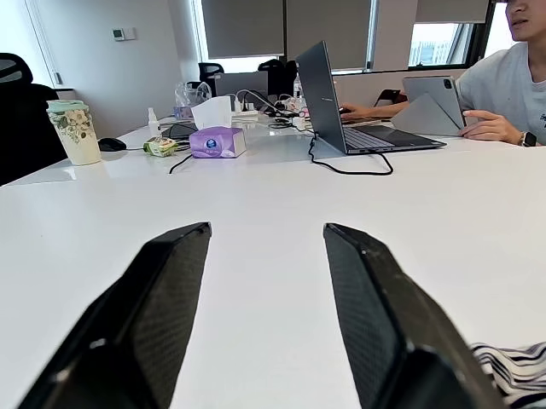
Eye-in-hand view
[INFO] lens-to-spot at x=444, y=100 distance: 723 mm
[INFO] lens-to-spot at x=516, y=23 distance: 699 mm
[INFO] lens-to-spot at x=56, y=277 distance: 271 mm
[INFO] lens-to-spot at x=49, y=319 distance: 221 mm
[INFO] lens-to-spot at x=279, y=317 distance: 210 mm
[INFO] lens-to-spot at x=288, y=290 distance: 236 mm
